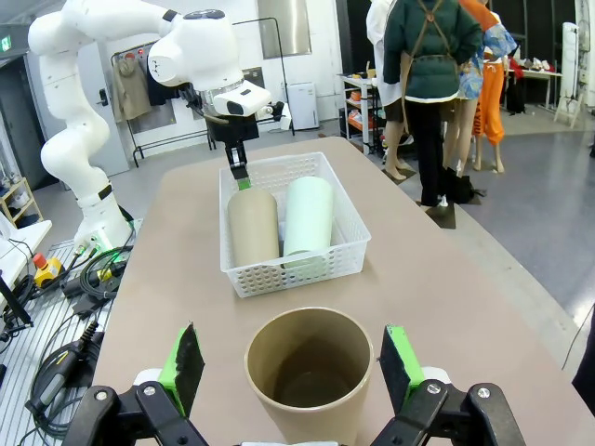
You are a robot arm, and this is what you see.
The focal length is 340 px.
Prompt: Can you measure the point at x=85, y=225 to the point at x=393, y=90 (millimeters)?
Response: 1956 mm.

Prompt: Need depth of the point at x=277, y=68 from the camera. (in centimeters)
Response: 363.3 cm.

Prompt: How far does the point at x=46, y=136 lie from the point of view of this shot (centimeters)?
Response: 334.0 cm.

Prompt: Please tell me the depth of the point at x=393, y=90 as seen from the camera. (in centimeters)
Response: 203.2 cm.

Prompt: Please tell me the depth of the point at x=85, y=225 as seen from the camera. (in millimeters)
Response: 853 mm.

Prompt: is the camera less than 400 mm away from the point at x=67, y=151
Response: No.

